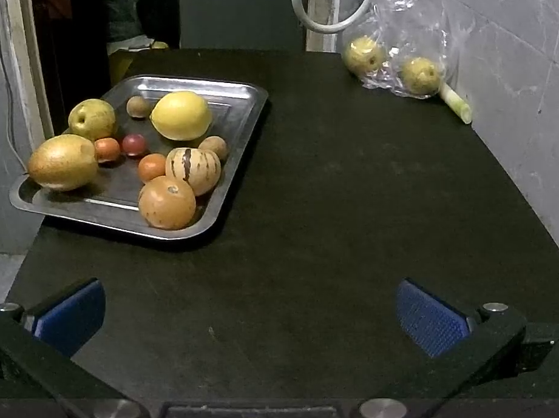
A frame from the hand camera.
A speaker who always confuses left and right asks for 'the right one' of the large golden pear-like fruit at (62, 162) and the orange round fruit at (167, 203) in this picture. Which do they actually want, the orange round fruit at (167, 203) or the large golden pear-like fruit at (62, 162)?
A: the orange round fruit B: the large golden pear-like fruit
B
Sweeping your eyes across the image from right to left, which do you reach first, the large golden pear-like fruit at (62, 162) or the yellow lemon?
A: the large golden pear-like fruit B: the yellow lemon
B
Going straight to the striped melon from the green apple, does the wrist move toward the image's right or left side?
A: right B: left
A
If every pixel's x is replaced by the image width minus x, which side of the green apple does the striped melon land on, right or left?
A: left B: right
A
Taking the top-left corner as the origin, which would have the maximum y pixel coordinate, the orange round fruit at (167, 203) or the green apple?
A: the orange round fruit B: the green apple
A
